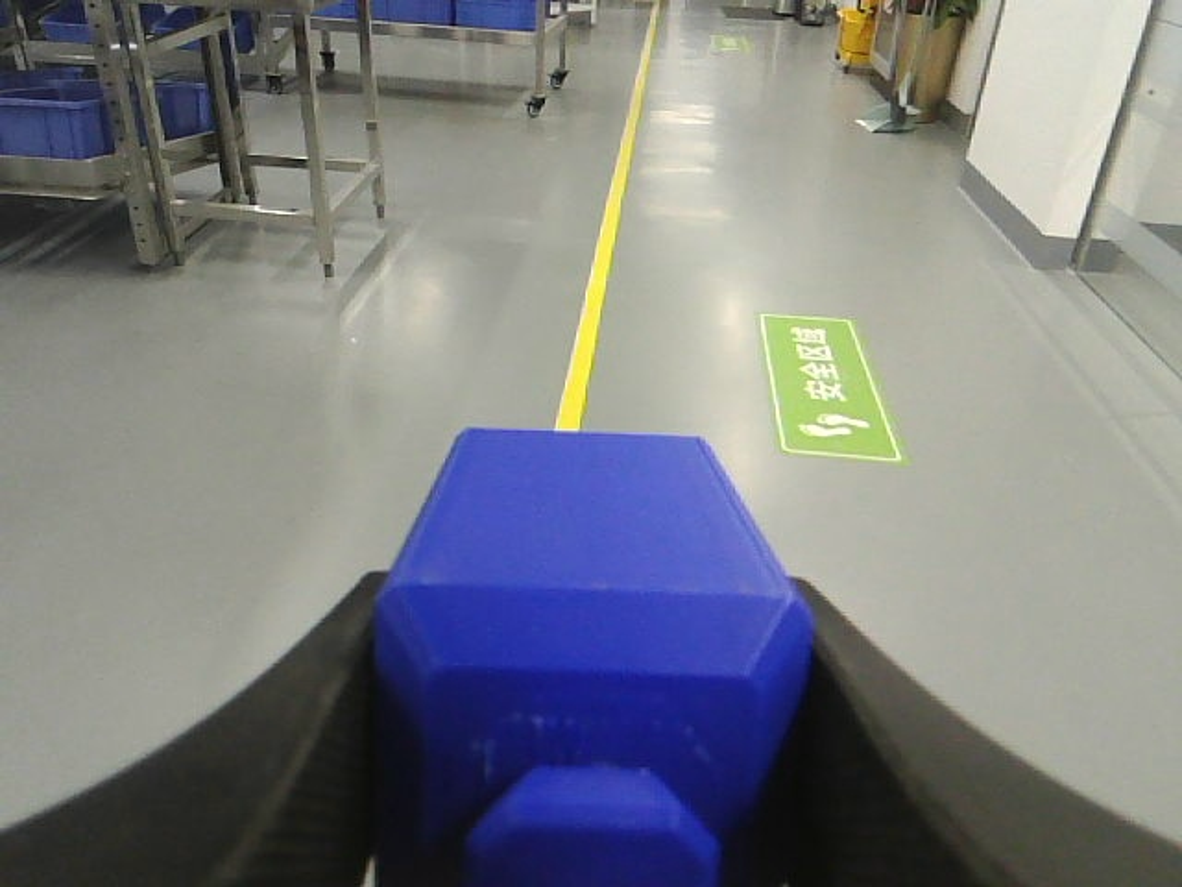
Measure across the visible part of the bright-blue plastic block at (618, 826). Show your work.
True span ≈ 2.0 cm
Endpoints: (475, 826), (702, 826)
Apparent span = 702 − 475 = 227 px
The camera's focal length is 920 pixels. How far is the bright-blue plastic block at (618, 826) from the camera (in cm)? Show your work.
Depth = focal length × true span ÷ apparent span = 920 × 2.0 ÷ 227 = 8.1 cm
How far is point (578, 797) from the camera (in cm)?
8.2
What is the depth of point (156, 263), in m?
2.753
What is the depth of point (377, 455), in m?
1.941
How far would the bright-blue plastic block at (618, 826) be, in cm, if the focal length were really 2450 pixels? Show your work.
Depth = focal length × true span ÷ apparent span = 2450 × 2.0 ÷ 227 = 21.6 cm
